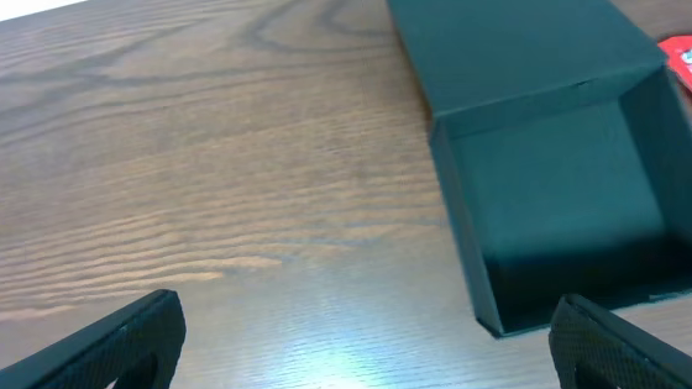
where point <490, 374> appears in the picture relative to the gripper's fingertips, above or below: below
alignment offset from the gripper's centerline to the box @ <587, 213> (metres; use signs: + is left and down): [-0.218, 0.136]
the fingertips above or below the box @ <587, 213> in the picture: below
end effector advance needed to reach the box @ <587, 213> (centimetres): 26.1
